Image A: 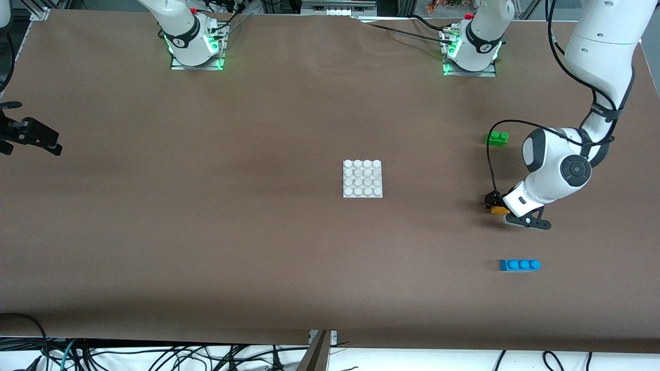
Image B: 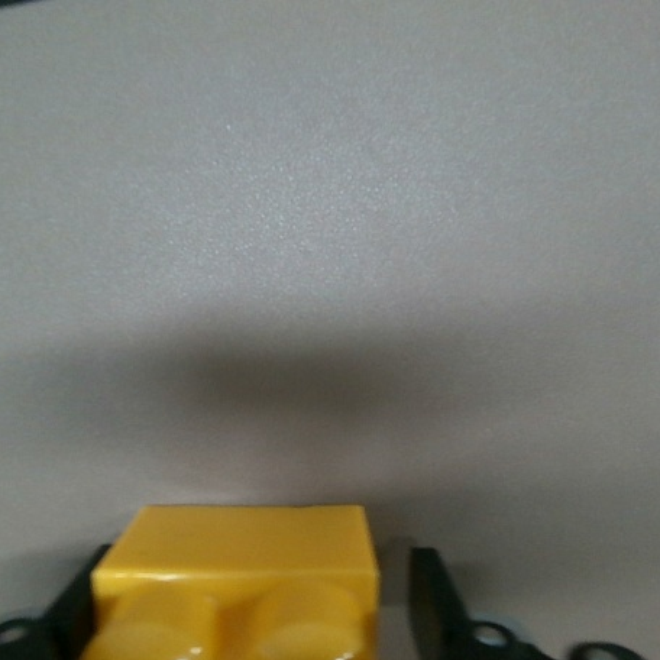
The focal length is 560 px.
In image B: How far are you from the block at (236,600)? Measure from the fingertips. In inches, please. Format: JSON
{"value_in": 1.9}
